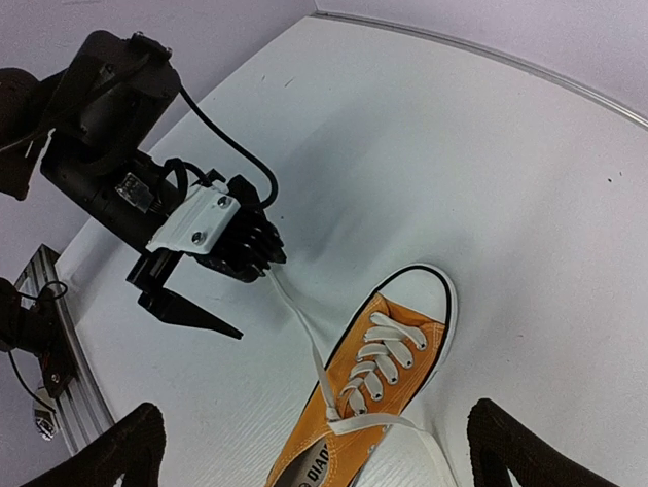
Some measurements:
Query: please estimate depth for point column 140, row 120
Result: Close to 0.183 m.
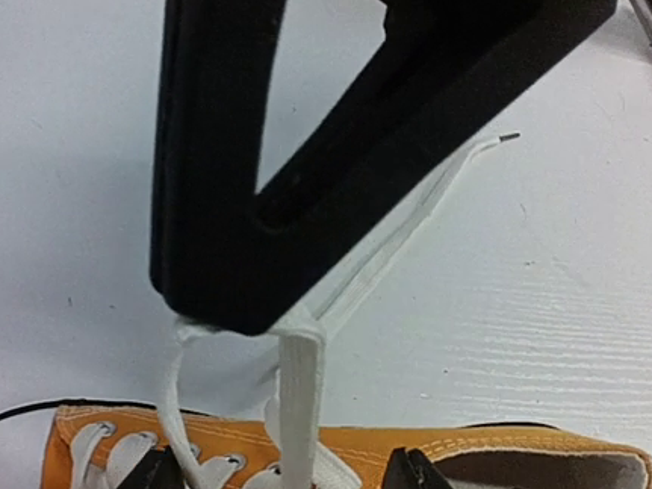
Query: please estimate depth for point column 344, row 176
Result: Close to 0.064 m.
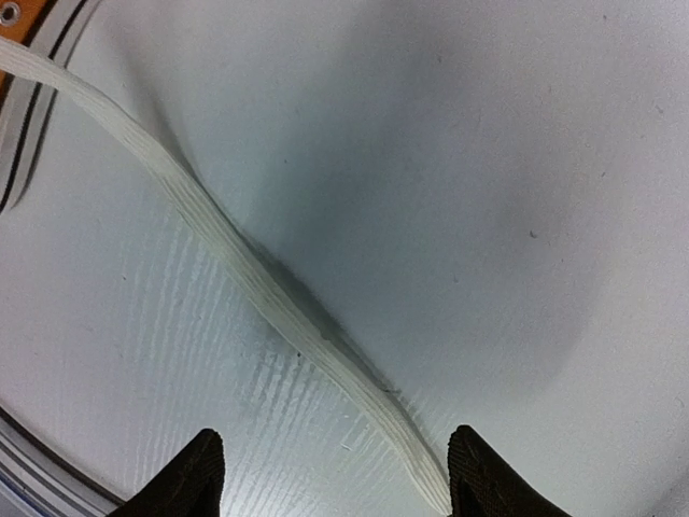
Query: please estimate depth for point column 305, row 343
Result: Close to 0.128 m.
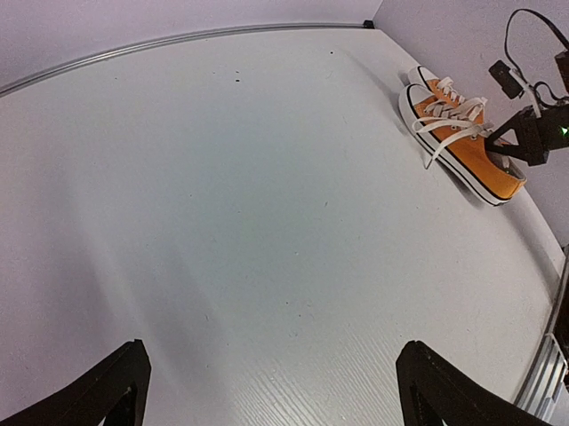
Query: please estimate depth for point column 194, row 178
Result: Close to 0.293 m.
